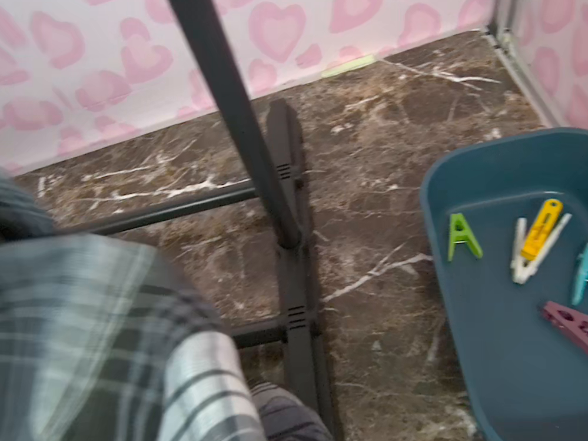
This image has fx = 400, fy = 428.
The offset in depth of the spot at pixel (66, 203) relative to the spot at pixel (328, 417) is 10 inches.
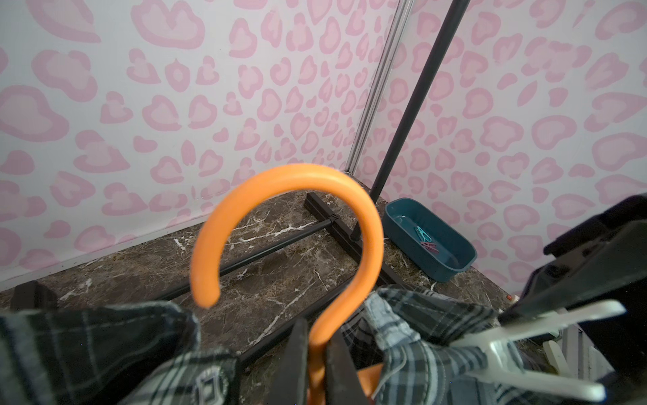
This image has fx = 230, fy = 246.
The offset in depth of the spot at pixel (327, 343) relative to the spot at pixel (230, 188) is -21 inches.
